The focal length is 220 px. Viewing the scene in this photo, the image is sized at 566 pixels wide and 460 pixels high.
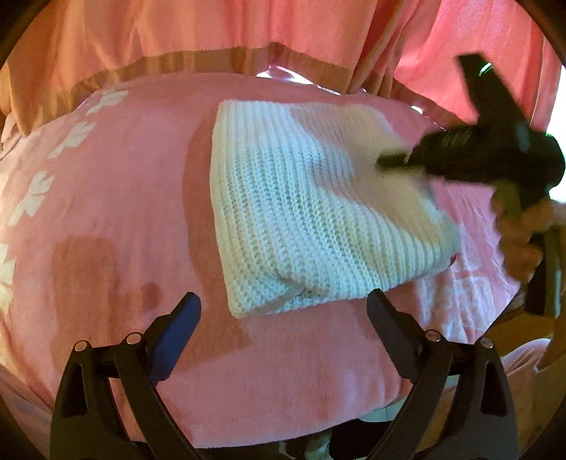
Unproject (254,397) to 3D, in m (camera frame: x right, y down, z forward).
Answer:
(-0.020, 0.122, 0.125)

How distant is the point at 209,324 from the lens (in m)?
0.152

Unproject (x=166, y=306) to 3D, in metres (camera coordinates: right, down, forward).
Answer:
(-0.094, 0.062, 0.153)

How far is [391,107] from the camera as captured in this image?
45.8 cm

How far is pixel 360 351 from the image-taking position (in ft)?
0.506

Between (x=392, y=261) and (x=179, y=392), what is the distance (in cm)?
19.2

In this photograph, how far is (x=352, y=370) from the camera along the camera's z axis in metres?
0.145

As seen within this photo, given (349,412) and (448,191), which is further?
(448,191)

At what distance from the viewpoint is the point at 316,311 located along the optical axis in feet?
0.560

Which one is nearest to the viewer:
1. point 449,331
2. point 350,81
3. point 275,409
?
point 275,409

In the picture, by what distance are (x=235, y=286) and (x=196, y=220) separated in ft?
0.294

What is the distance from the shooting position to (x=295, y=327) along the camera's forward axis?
161 millimetres

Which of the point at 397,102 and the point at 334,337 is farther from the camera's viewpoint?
the point at 397,102

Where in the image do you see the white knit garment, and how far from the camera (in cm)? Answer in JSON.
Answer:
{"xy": [311, 212], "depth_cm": 16.1}

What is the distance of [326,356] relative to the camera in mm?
150

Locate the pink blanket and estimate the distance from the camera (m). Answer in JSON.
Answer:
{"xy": [123, 197], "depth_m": 0.195}

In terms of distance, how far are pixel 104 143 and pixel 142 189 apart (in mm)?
160

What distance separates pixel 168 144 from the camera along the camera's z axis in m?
0.246

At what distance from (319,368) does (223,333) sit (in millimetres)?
80
